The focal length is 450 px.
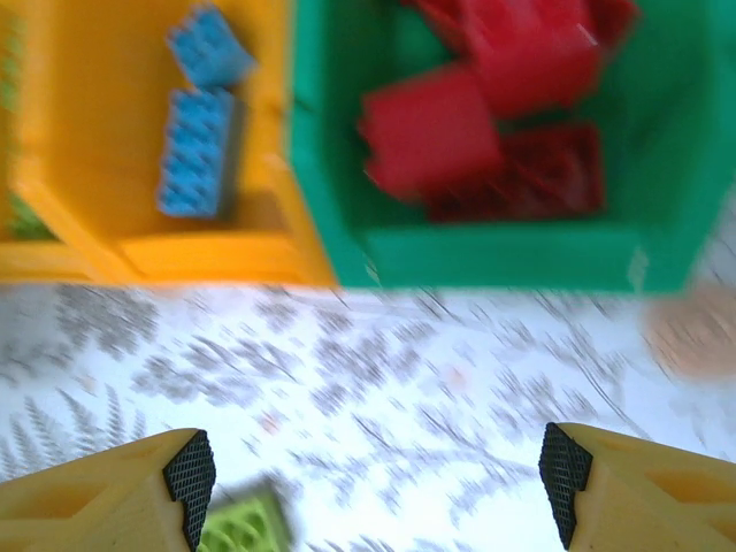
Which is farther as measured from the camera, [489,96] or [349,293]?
[349,293]

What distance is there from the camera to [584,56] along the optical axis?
12.9 cm

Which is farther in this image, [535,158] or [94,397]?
[94,397]

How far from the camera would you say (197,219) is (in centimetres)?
24.1

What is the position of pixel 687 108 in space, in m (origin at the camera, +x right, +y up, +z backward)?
(0.082, 0.043, -0.115)

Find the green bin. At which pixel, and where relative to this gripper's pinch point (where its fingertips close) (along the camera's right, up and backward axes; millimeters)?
(518, 259), offset (48, 41, -57)

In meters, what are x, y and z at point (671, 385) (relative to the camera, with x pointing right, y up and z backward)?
(0.114, -0.042, -0.169)

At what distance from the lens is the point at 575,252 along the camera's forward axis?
144 mm

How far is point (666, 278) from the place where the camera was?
14.0 centimetres

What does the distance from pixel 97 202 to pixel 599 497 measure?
8.62 inches

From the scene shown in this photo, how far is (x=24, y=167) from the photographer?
0.596 ft

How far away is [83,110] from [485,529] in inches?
10.00

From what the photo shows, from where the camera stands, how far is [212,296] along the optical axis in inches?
9.56

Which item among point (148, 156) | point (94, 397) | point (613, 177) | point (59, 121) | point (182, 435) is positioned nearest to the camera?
point (182, 435)

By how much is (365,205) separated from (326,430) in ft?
0.375

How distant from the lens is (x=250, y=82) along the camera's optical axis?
0.779 ft

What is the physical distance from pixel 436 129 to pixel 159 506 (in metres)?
0.123

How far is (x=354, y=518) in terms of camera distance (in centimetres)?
20.9
